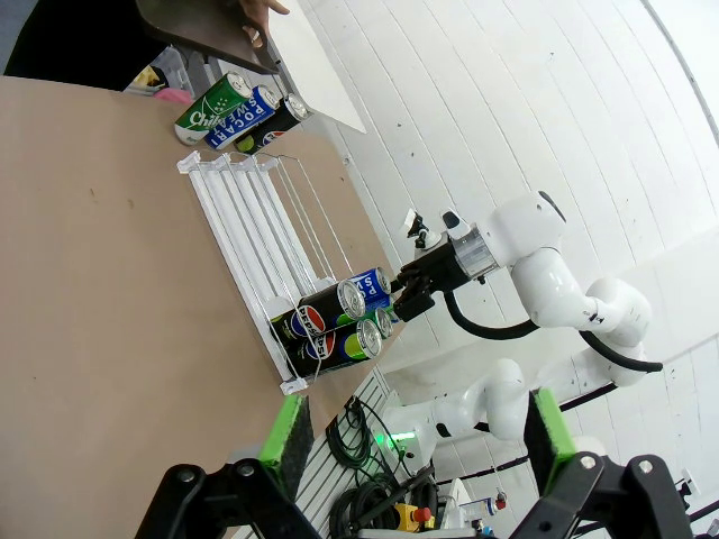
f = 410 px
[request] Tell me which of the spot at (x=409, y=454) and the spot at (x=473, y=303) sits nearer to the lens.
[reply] the spot at (x=409, y=454)
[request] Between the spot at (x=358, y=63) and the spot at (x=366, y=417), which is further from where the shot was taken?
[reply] the spot at (x=358, y=63)
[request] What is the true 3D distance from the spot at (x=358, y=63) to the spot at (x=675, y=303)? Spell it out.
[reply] two hundred seventeen centimetres
